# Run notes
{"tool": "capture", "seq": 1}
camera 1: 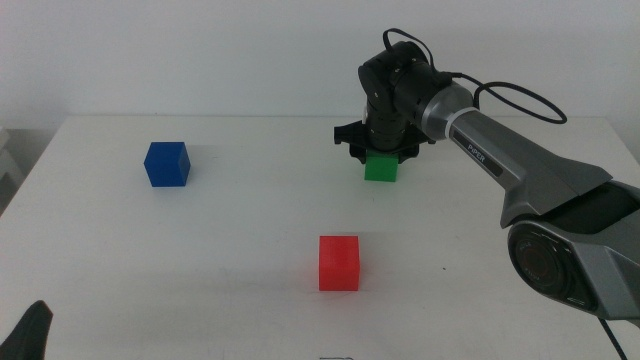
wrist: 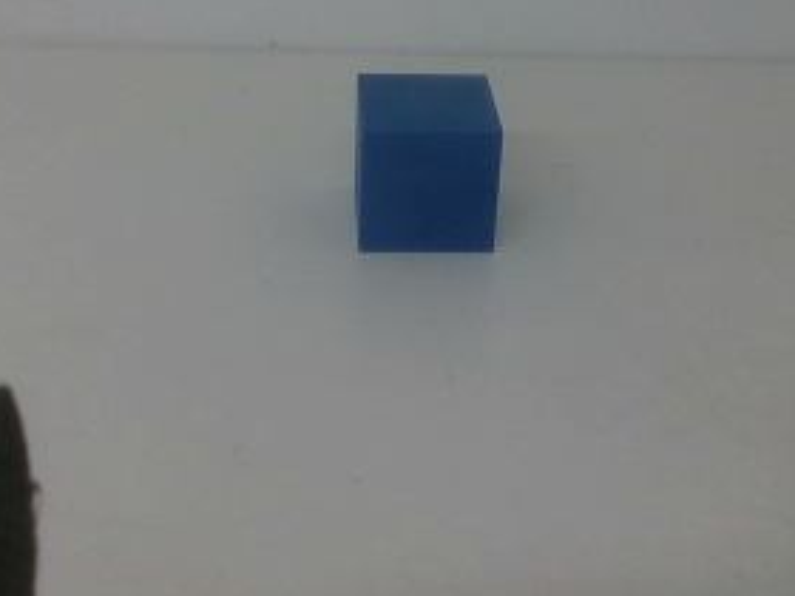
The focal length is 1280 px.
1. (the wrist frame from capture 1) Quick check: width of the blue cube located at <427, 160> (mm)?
53
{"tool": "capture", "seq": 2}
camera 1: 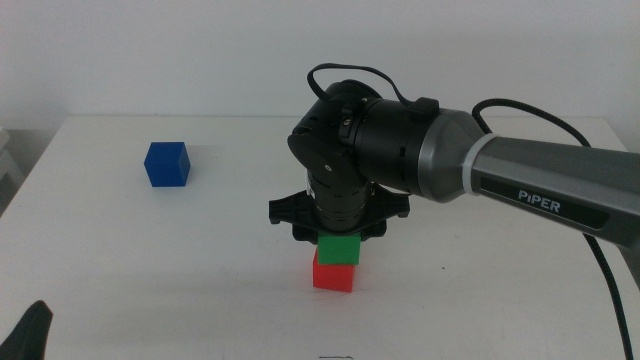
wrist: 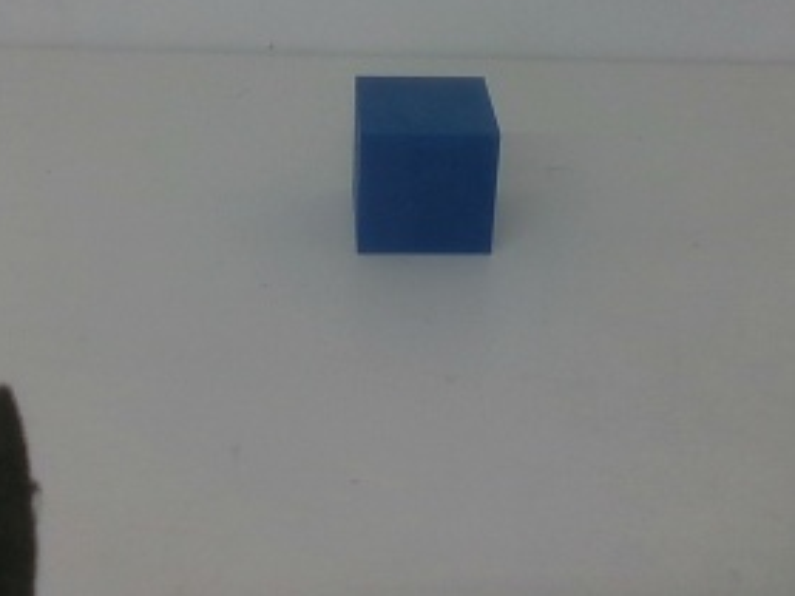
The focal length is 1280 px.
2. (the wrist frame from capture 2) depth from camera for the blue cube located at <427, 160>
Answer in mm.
470
